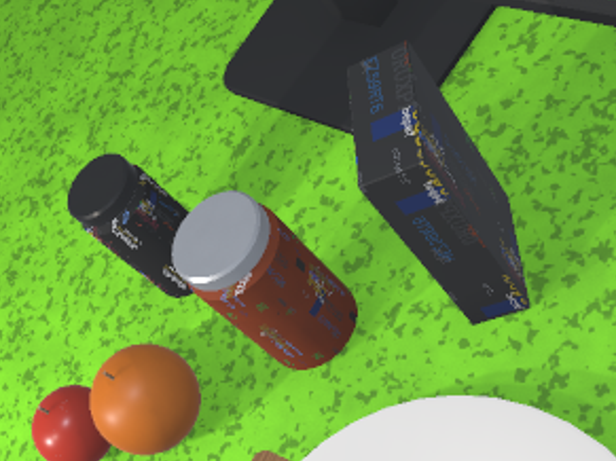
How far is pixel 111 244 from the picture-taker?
0.714 meters

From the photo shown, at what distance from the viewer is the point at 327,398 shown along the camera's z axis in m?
0.663

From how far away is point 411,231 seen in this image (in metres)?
0.553

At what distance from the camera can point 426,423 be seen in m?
0.597

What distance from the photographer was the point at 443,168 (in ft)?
1.765
